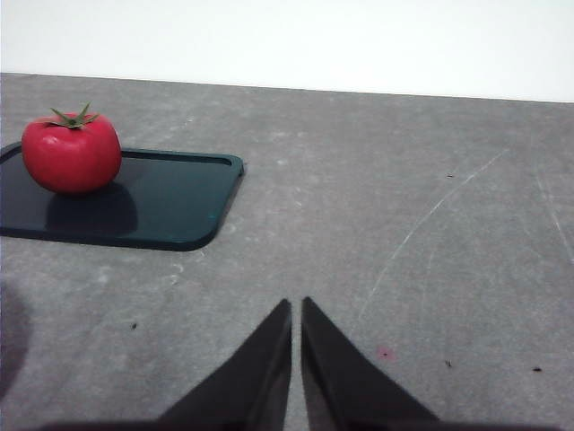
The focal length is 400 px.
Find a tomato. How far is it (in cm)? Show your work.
Location: (70, 150)
Endpoints: (65, 114), (77, 193)
Size in the image = sqrt((77 - 65)^2 + (193 - 114)^2) = 80 px
True size: about 7.1 cm
Depth = focal length * true size / size in the image = 400 * 7.1 / 80 = 35.5 cm
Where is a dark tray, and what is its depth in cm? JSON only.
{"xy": [168, 199], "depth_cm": 37.9}
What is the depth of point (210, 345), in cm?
25.0
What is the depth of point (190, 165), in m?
0.44
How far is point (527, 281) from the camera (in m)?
0.31
